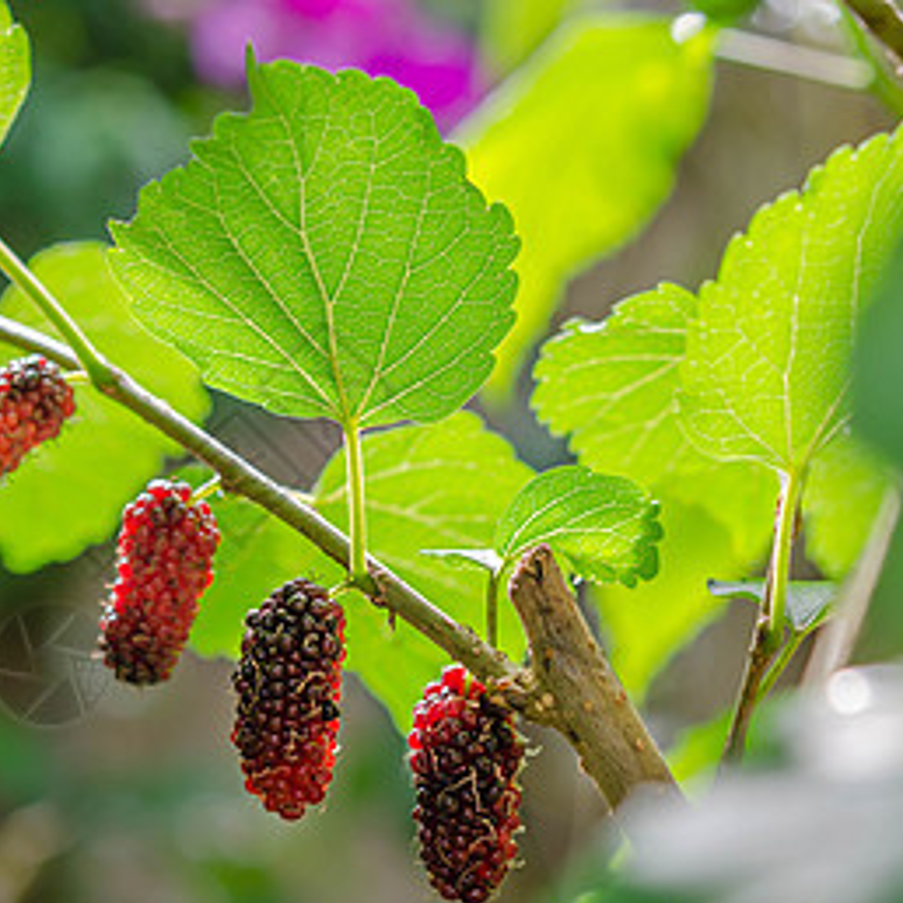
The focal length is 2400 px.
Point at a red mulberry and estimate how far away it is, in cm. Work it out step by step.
Position in the image: (288, 698)
Edges: (281, 813), (299, 582)
Span in the image = √((299 - 281)² + (813 - 582)²) = 232 px
True span ≈ 2.4 cm
Depth = focal length · true span / span in the image = 2400 · 2.4 / 232 = 24.8 cm
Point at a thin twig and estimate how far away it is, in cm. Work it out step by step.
Position in the image: (768, 624)
Edges: (736, 764), (799, 477)
Span in the image = √((799 - 736)² + (764 - 477)²) = 294 px
True span ≈ 3.1 cm
Depth = focal length · true span / span in the image = 2400 · 3.1 / 294 = 25.3 cm
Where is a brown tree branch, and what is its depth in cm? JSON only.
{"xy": [215, 456], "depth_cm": 25.6}
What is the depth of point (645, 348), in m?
0.290
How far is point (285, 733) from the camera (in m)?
0.246
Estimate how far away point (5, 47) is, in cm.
27.5
